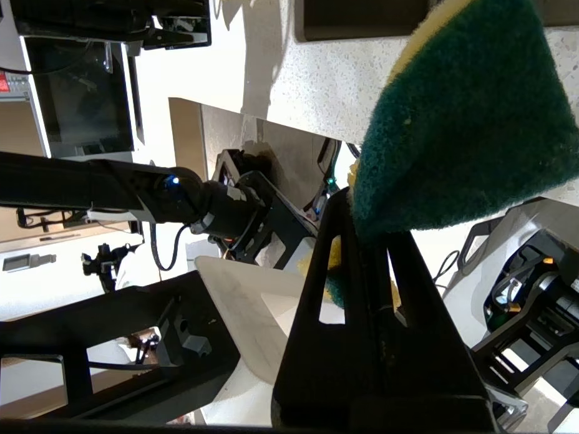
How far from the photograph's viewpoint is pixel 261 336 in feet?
0.961

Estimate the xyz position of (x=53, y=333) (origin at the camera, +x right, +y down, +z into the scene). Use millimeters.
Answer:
(-157, 78, 280)

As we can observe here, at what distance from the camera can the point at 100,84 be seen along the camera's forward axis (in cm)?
131.9

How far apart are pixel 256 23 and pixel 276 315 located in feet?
1.347

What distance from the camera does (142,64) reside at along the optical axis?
1.300 m

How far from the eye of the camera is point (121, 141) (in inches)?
57.77

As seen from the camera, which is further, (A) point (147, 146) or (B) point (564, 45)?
(A) point (147, 146)

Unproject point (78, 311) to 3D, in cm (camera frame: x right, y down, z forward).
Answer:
(-14.2, 6.4, 28.4)

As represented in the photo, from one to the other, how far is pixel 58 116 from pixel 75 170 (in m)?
0.980

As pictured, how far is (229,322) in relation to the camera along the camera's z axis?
11.24 inches

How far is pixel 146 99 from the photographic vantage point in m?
1.334

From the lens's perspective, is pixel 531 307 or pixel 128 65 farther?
pixel 128 65

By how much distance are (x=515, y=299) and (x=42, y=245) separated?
338.4cm

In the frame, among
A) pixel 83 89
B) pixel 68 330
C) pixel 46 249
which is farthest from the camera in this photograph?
pixel 46 249

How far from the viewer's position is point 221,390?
0.871ft

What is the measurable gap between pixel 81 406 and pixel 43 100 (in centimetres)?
129.4

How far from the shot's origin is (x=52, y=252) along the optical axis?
130.01 inches

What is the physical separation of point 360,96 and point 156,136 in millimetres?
1090

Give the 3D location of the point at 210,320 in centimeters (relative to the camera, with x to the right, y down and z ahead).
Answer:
(-5.5, 7.3, 28.9)

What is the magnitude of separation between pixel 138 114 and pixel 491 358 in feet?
4.277

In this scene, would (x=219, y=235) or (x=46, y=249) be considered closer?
(x=219, y=235)

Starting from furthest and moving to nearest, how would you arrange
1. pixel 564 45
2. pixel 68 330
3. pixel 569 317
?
pixel 569 317, pixel 68 330, pixel 564 45

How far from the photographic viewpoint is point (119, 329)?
1.002 feet
